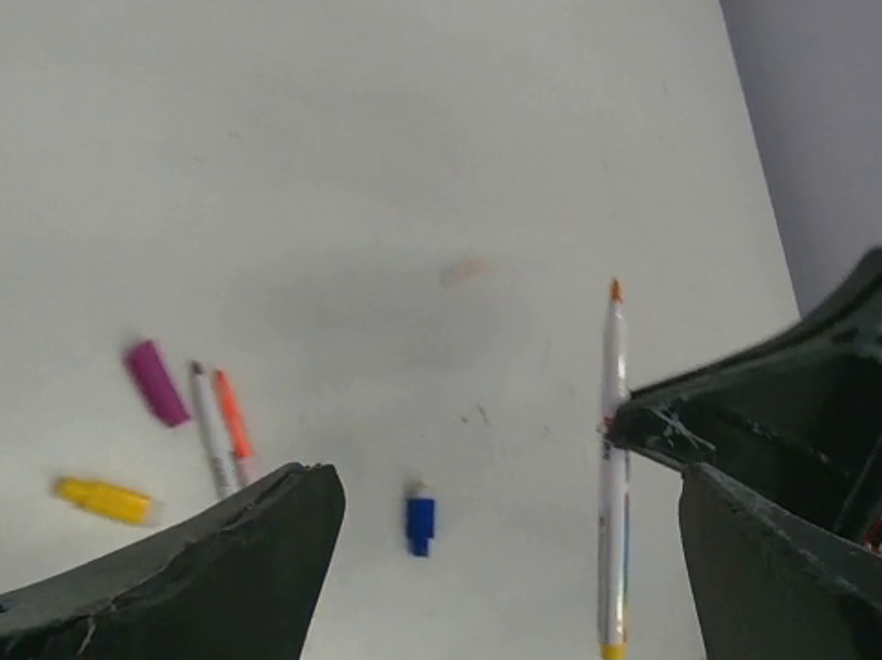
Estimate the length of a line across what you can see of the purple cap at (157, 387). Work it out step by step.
Physical size ≈ 4.0 cm
Edges: (137, 346), (176, 425)
Size in pixels = √((176 - 137)² + (425 - 346)²) = 88 px
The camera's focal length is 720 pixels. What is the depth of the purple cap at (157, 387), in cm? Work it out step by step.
Depth = focal length × physical size / size in pixels = 720 × 4.0 / 88 = 32.7 cm
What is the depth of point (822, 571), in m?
0.088
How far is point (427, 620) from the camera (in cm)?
40.9
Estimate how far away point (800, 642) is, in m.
0.088
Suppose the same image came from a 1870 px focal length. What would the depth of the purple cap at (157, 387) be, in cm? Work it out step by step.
Depth = focal length × physical size / size in pixels = 1870 × 4.0 / 88 = 85.0 cm
